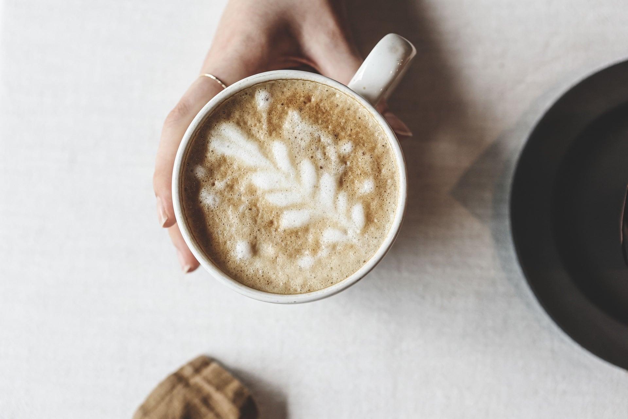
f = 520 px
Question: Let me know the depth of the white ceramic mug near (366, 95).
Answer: 8.4 inches.

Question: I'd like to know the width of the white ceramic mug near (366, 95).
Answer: 3.5 inches.

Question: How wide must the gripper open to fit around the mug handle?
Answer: 0.7 inches.

